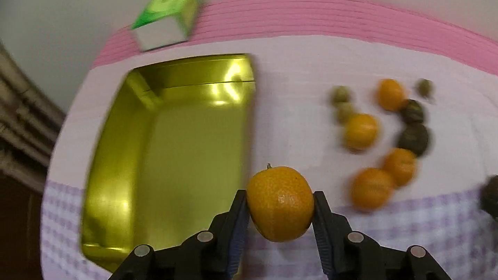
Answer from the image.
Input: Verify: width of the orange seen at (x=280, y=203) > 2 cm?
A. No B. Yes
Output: B
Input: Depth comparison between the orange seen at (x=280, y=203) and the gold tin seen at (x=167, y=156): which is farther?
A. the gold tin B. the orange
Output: A
